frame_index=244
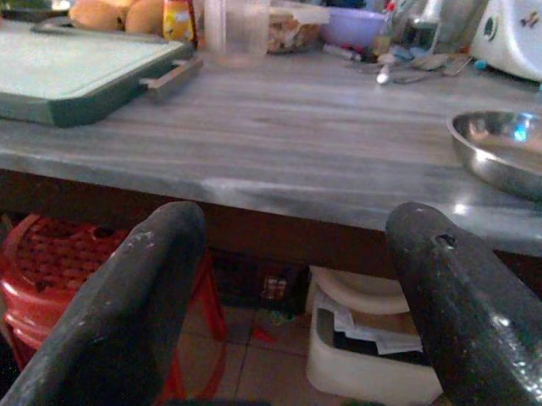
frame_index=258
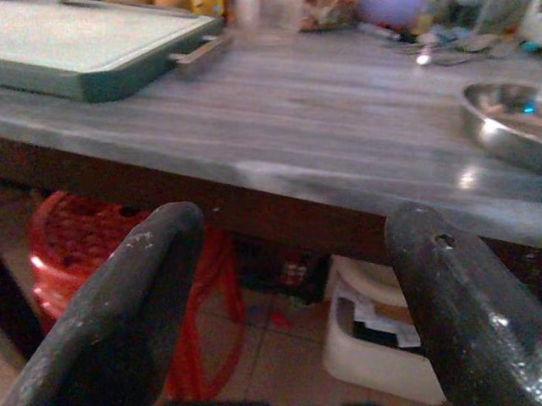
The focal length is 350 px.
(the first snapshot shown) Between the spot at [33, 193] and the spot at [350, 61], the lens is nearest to the spot at [33, 193].
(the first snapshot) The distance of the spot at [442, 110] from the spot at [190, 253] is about 38.1 cm.
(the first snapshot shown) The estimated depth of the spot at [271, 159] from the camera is 25.4 cm.
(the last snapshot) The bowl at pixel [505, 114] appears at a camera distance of 29.9 cm.
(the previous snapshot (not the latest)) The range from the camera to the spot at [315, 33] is 58.0 cm.
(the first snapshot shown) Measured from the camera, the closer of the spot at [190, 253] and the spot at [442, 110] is the spot at [190, 253].
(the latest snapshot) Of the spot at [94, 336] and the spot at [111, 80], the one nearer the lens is the spot at [94, 336].
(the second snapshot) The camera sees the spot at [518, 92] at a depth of 29.5 cm.
